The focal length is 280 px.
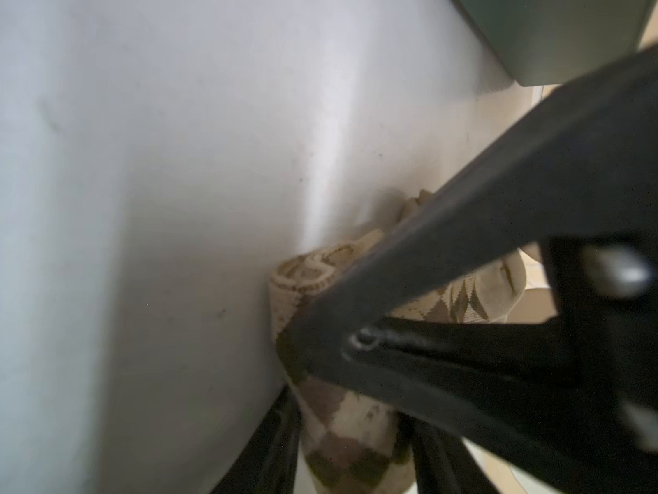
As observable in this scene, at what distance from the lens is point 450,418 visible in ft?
0.169

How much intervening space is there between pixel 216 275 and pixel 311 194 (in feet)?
0.119

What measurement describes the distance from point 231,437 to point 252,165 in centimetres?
7.4

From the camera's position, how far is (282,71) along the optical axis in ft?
0.240

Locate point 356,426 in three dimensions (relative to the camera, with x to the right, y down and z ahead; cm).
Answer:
(0.8, 4.6, 7.6)

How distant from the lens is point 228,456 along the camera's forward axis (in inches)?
3.37

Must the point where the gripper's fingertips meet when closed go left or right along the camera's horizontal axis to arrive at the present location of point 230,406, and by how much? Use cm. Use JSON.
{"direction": "left", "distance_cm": 3.5}

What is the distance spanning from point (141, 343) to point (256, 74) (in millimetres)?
63

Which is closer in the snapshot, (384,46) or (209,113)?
(209,113)

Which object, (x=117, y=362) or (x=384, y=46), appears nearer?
(x=117, y=362)

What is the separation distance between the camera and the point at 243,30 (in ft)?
0.211

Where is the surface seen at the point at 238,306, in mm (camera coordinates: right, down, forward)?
(-25, 15, 80)

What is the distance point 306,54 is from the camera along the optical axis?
77mm

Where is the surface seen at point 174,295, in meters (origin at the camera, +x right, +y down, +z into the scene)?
(-0.035, 0.010, 0.067)

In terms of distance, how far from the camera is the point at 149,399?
6.8 cm

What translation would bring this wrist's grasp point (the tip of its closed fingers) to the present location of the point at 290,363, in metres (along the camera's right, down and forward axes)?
(-0.017, -0.019, -0.019)

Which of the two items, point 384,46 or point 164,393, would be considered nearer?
point 164,393

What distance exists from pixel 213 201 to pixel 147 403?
0.045 metres

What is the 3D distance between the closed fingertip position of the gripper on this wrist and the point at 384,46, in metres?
0.119

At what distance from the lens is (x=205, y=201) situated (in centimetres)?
6.8

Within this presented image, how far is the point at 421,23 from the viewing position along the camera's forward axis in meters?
0.115

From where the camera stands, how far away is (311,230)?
0.094m

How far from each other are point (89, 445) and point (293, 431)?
0.147 ft
